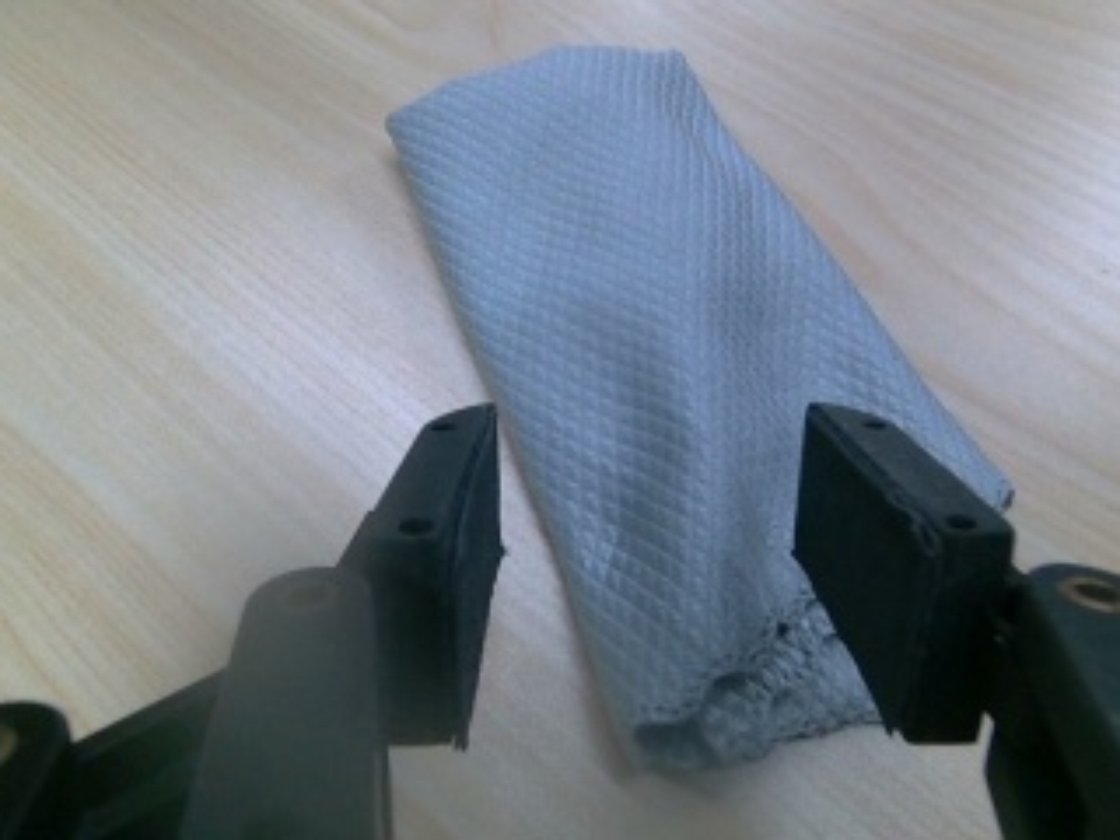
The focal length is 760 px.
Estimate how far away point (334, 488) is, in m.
0.132
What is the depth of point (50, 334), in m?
0.142
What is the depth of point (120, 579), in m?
0.122
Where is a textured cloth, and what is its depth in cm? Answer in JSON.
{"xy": [670, 320], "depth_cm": 13.1}
